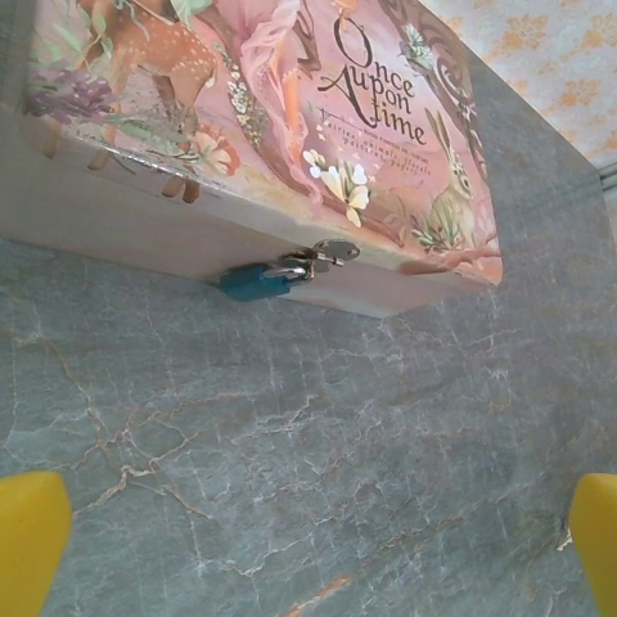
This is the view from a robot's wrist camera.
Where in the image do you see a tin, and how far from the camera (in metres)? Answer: (229, 116), 0.180 meters
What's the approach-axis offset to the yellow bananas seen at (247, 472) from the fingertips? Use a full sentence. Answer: No yellow bananas in view, so I can't say.
